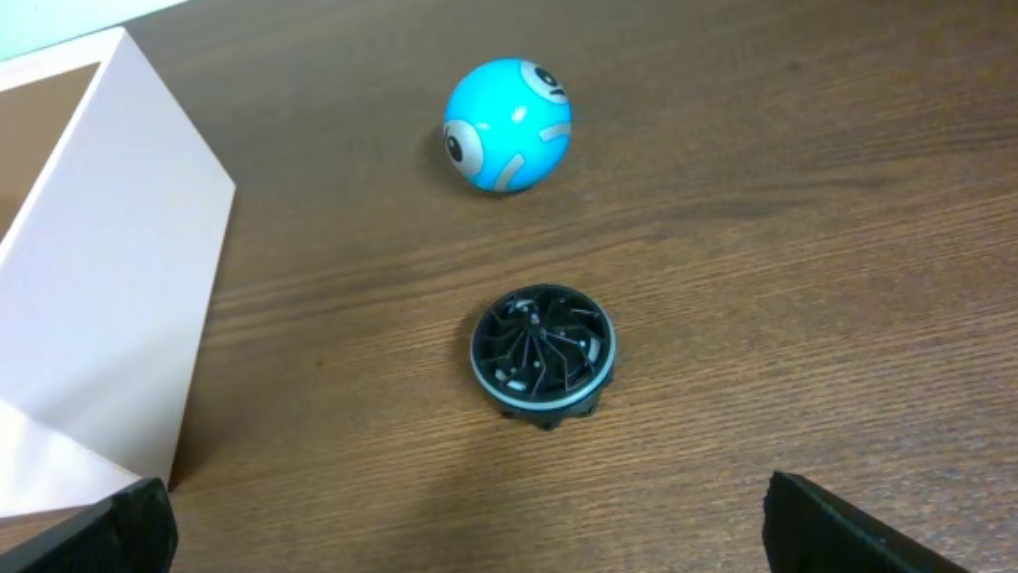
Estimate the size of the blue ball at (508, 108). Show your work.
True span: about 5.8 cm
Opposite edges: (508, 59), (508, 190)
Span in the image = 190 - 59 = 131 px
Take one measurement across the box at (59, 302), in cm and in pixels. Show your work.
True span: about 21.6 cm
Opposite edges: (59, 45), (59, 507)
Span in the image = 507 - 45 = 462 px
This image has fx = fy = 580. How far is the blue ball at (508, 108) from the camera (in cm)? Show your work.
Depth = focal length * true span / span in the image = 580 * 5.8 / 131 = 25.7 cm
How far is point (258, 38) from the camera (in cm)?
47.0
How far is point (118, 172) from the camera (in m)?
0.253
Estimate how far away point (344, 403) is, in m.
0.244
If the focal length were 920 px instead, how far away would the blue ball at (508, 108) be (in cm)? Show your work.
Depth = focal length * true span / span in the image = 920 * 5.8 / 131 = 40.7 cm
